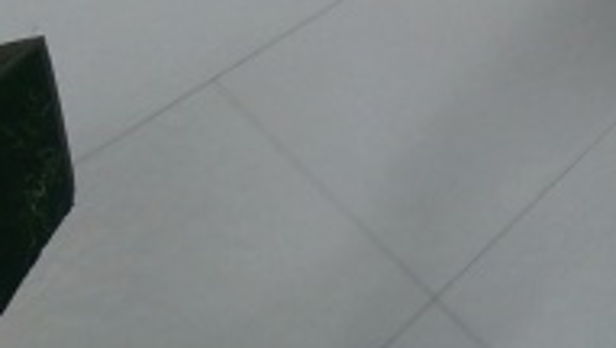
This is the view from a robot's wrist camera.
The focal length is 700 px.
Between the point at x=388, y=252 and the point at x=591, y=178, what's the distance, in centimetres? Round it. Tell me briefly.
roughly 7 centimetres

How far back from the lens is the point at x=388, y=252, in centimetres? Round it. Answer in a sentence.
I'd estimate 19 centimetres.

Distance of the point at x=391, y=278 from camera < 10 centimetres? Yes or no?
No.

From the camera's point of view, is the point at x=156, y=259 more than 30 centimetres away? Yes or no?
No.

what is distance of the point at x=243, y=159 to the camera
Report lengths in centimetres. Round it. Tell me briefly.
Close to 20 centimetres.

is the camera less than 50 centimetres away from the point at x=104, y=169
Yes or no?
Yes.

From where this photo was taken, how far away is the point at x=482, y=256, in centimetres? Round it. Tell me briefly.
Roughly 19 centimetres.

